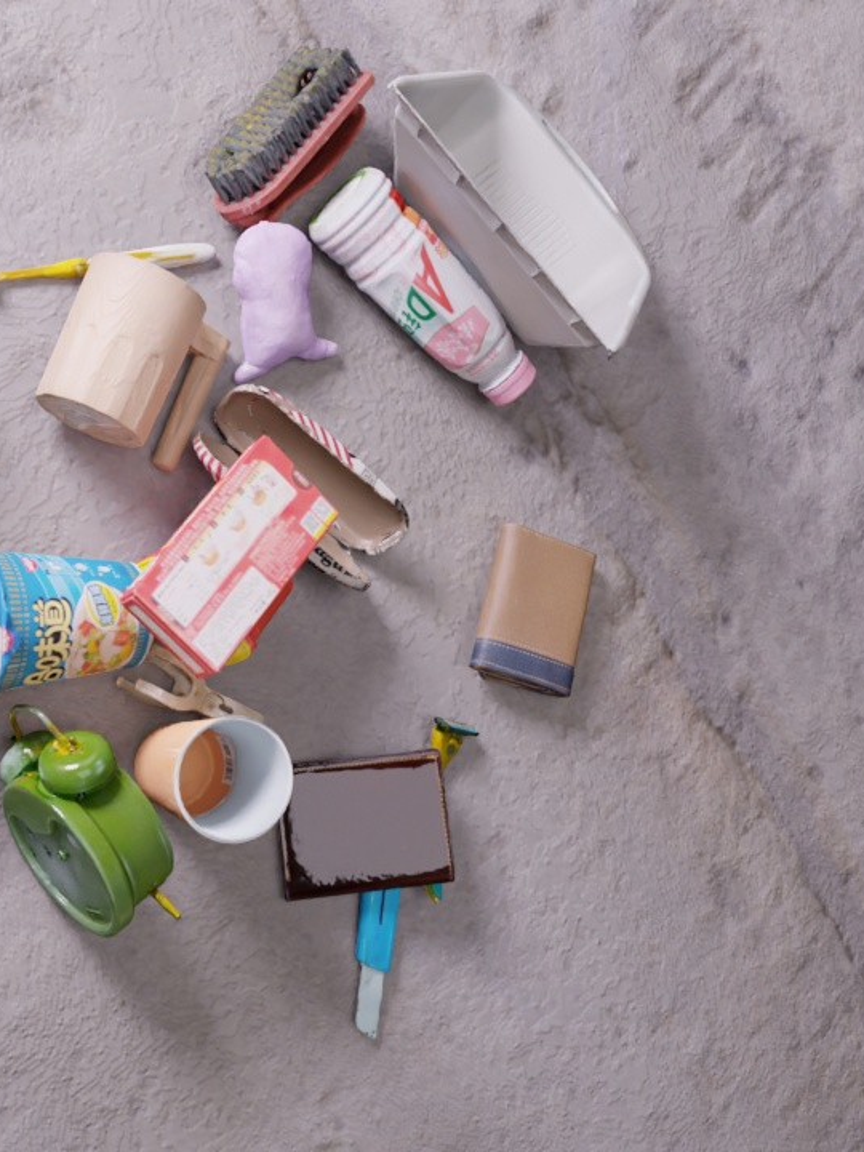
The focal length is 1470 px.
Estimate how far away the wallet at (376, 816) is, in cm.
103.8
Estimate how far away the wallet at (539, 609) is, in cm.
110.2
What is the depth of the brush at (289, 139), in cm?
103.8
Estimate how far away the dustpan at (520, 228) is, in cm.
102.3
